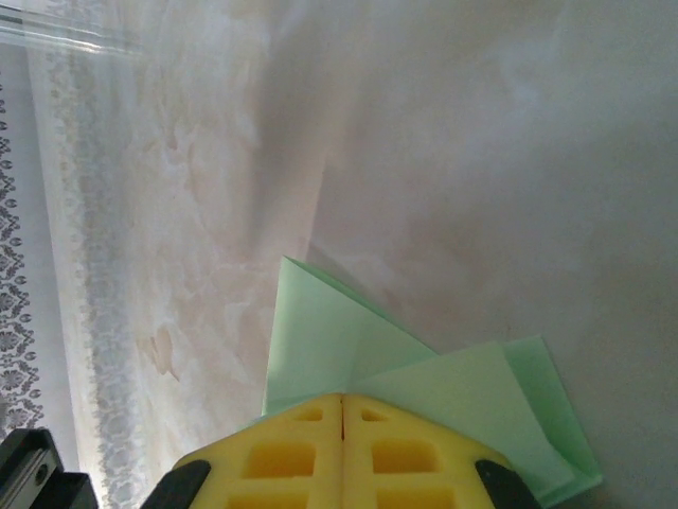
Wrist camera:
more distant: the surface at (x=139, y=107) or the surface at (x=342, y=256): surface at (x=139, y=107)
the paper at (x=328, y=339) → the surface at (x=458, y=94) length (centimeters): 6.1
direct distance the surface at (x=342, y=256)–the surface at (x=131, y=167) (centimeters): 18.2
